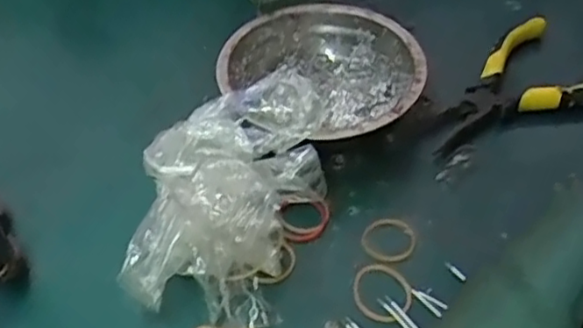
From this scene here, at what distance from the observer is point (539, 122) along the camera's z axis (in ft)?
1.36

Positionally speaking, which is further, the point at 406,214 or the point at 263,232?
the point at 406,214

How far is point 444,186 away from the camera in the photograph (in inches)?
15.16

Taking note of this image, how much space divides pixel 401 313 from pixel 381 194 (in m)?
0.08

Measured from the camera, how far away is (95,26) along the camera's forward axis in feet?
2.31

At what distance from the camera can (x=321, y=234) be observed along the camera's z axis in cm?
36.8

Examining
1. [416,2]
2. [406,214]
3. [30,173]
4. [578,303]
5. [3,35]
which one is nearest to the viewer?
[578,303]

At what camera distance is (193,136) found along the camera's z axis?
366 millimetres

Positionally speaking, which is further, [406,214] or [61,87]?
[61,87]

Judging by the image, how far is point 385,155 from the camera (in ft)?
1.32

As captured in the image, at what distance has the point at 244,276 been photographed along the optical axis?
13.61 inches

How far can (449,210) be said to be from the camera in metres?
0.37

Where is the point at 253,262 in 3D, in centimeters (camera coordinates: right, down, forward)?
(-1.9, 5.1, 33.9)

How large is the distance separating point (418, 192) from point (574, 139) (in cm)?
12.3

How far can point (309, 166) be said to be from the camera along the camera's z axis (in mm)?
356

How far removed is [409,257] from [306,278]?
0.06 meters

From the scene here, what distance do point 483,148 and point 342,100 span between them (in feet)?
0.30

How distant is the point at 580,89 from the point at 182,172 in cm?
24.7

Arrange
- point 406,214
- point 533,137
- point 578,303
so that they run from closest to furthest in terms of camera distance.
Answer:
point 578,303, point 406,214, point 533,137

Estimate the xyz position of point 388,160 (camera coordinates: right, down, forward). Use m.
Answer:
(0.060, -0.002, 0.401)

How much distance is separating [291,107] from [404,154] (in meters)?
0.09

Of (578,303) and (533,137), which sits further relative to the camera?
(533,137)

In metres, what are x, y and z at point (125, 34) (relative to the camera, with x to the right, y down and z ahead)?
(-0.175, -0.137, 0.693)
